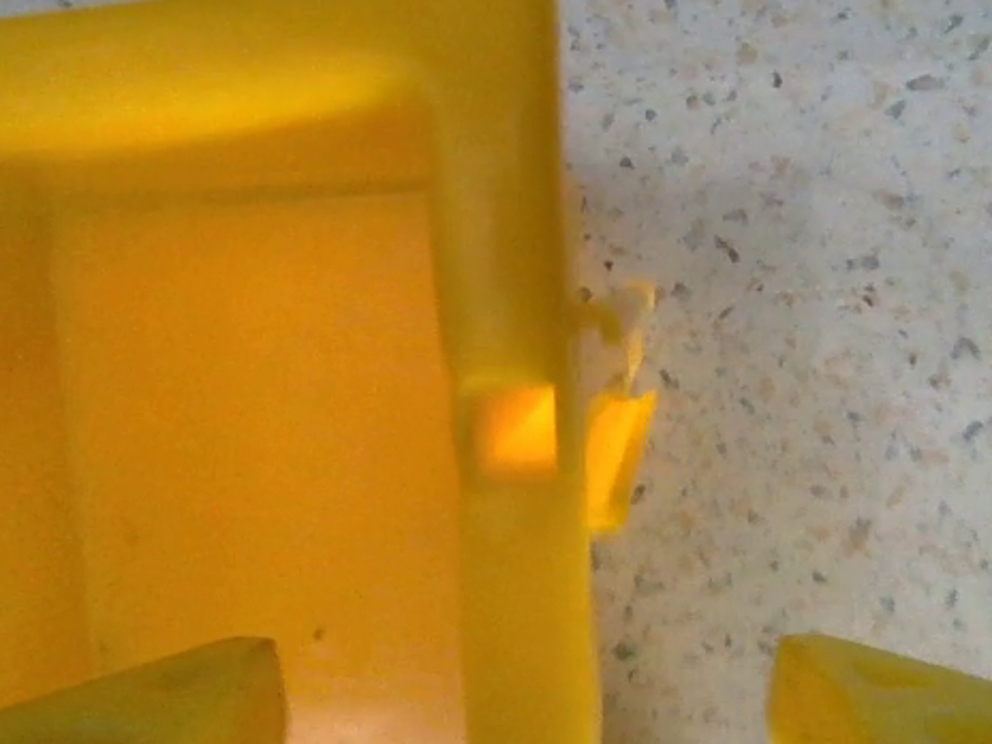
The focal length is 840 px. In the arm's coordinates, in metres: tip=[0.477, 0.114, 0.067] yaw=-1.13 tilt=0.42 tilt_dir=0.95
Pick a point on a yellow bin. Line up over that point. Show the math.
Yellow bin: pixel (202, 321)
Going straight down, the gripper lands at: (524, 678)
Offset right in the picture ≈ -0.069 m
Offset up in the picture ≈ 0.038 m
Picture right, in the arm's axes = (cos(yaw), sin(yaw)) = (cos(-1.13), sin(-1.13)) = (0.427, -0.904)
Picture up, in the arm's axes = (-sin(yaw), cos(yaw)) = (0.904, 0.427)
Move = offset right · picture right + offset up · picture up = -0.069 · (0.427, -0.904) + 0.038 · (0.904, 0.427) = (0.005, 0.079) m
New position = tip + move = (0.477, 0.114) + (0.005, 0.079) = (0.482, 0.193) m
Length of the move = √(0.005² + 0.079²) = 0.079 m
Already lined up (within 0.02 m)? 0.079 ≥ 0.02, so no
